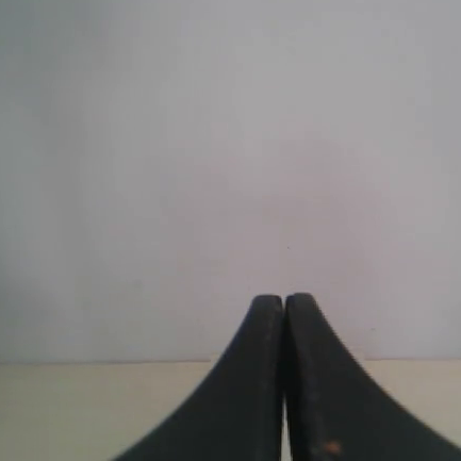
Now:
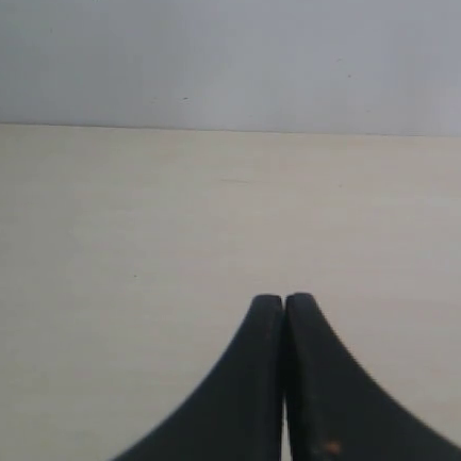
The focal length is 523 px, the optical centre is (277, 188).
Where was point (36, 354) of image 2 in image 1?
out of view
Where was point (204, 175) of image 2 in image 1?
hidden
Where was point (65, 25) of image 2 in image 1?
[261, 273]
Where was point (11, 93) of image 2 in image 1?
[216, 334]
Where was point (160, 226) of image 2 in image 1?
out of view
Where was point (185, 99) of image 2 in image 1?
[373, 330]
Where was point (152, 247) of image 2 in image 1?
out of view
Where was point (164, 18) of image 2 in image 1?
[347, 259]
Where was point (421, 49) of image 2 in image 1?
out of view
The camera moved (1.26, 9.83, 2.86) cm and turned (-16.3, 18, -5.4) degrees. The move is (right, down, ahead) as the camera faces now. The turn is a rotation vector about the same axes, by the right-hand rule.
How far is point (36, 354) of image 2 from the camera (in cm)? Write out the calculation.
Match in image 1: out of view, so can't triangulate
Depth ≈ 36.1 cm
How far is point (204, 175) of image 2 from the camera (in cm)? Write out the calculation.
Match in image 1: hidden, so can't triangulate
Depth ≈ 59.0 cm
